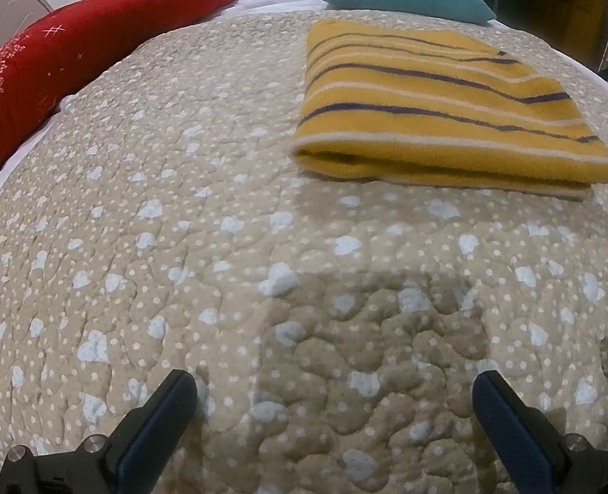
Tell me the distance between pixel column 488, row 323 and pixel column 570, row 208.
(A) 234 mm
(B) 62 mm
(C) 120 mm
(D) 32 mm
Answer: (C)
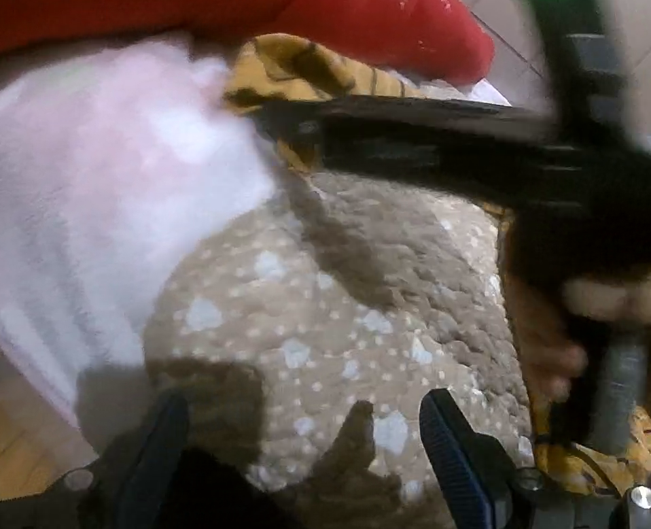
Tell me the distance between pixel column 510, row 441 and pixel column 91, row 334.
(A) 105 mm
(B) 225 mm
(C) 49 mm
Answer: (B)
